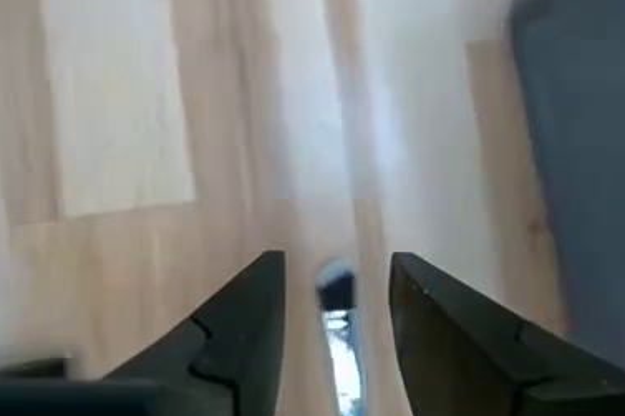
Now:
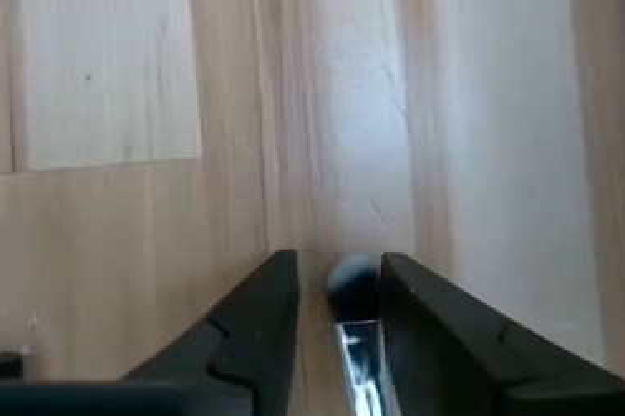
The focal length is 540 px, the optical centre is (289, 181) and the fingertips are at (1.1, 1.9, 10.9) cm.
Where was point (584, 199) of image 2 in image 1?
[488, 217]
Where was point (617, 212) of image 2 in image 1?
[514, 225]
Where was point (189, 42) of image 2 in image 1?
[181, 114]
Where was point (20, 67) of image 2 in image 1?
[55, 138]
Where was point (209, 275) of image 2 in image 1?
[201, 289]
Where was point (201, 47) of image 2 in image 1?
[190, 118]
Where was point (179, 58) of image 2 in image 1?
[174, 127]
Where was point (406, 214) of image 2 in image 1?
[352, 237]
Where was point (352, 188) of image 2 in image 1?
[308, 217]
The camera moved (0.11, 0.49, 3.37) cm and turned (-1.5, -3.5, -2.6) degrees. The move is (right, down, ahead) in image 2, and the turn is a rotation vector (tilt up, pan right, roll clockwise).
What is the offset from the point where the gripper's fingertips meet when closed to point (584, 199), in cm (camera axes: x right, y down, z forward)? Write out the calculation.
Match in image 1: (488, 217)
Lens distortion: small
Without the rotation = (488, 217) rotated by (1.5, 3.5, 2.6) degrees = (524, 213)
Shift in x = 524 − 584 = -60 px
Pixels from centre = 524 − 289 = 235 px
Depth = (focal length × move right − pixels from centre × move ahead) ÷ shift = (540 × 0.11 − 235 × 3.37) ÷ (-60) = (59.4 − 791.95) ÷ (-60) = -732.55 ÷ (-60) = 12.2 cm
Right of the camera = (x − centre x) × depth ÷ focal length = (584 − 289) × 12.2 ÷ 540 = 6.7 cm
Down from the camera = (y − centre y) × depth ÷ focal length = (199 − 181) × 12.2 ÷ 540 = 0.4 cm
Offset = (right, down, depth) − fingertips = (6.7, 0.4, 12.2) − (1.1, 1.9, 10.9) = (5.6, -1.5, 1.3) cm
Between the fingers? no
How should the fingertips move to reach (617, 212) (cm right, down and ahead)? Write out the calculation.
Match in image 1: (514, 225)
Lens distortion: small
Without the rotation = (514, 225) rotated by (1.5, 3.5, 2.6) degrees = (551, 223)
Shift in x = 551 − 617 = -66 px
Pixels from centre = 551 − 289 = 262 px
Depth = (focal length × move right − pixels from centre × move ahead) ÷ shift = (540 × 0.11 − 262 × 3.37) ÷ (-66) = (59.4 − 882.94) ÷ (-66) = -823.54 ÷ (-66) = 12.5 cm
Right of the camera = (x − centre x) × depth ÷ focal length = (617 − 289) × 12.5 ÷ 540 = 7.6 cm
Down from the camera = (y − centre y) × depth ÷ focal length = (212 − 181) × 12.5 ÷ 540 = 0.7 cm
Offset = (right, down, depth) − fingertips = (7.6, 0.7, 12.5) − (1.1, 1.9, 10.9) = (6.5, -1.2, 1.6) cm
Between the fingers? no
